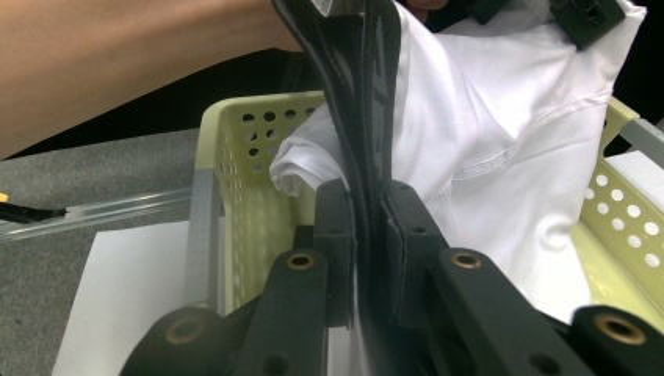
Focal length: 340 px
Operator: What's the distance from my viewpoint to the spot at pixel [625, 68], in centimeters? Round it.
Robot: Close to 98 cm.
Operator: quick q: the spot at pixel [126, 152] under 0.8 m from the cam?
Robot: No.
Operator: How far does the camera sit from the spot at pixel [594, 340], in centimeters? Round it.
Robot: Roughly 5 cm.
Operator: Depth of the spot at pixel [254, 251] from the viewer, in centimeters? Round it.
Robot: About 24 cm from the camera.
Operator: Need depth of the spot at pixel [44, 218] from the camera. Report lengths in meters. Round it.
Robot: Close to 1.09 m.
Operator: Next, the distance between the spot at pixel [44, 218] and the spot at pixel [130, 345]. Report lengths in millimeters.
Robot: It comes to 1192 mm.
